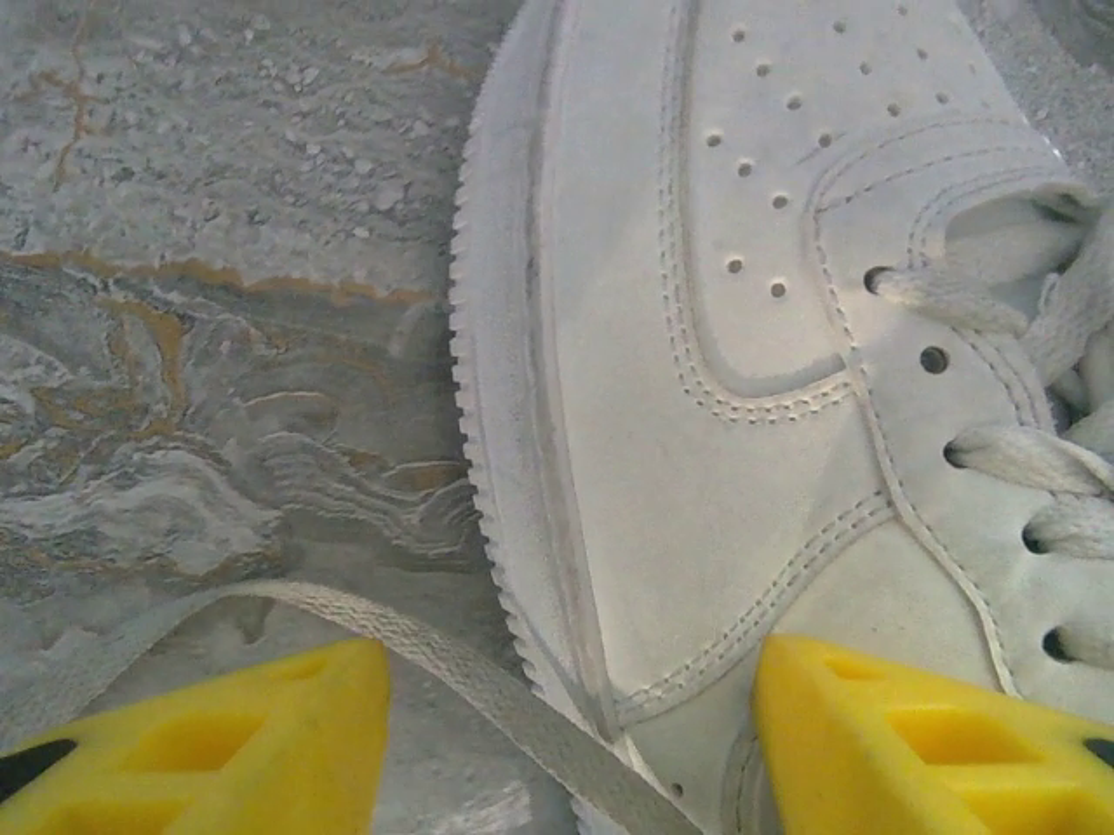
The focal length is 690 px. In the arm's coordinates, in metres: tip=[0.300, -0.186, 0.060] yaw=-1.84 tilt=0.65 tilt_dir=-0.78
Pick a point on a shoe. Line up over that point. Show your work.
Shoe: at (784, 303)
Going straight down, the gripper lands at: (558, 663)
Gap right in the picture ≈ 0.025 m
Gap up in the picture ≈ 0.051 m
Picture right, in the arm's axes = (cos(yaw), sin(yaw)) = (cos(-1.84), sin(-1.84)) = (-0.266, -0.964)
Picture up, in the arm's axes = (-sin(yaw), cos(yaw)) = (0.964, -0.266)
Move = gap right × picture right + gap up × picture up = 0.025 × (-0.266, -0.964) + 0.051 × (0.964, -0.266) = (0.043, -0.038) m
Target = tip + move = (0.300, -0.186) + (0.043, -0.038) = (0.343, -0.224) m
Length of the move = √(0.043² + (-0.038)²) = 0.057 m
Already lined up (within 0.02 m)? 0.057 ≥ 0.02, so no
